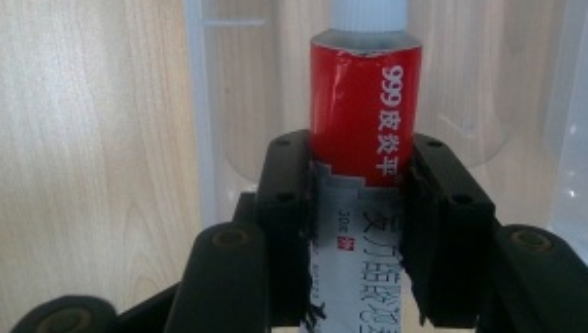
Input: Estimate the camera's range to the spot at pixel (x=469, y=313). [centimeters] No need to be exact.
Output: The camera is 8 centimeters from the spot at pixel (x=469, y=313).
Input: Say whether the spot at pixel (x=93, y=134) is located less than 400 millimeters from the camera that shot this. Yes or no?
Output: Yes.
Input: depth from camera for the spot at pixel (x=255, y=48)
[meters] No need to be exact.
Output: The depth is 0.23 meters.
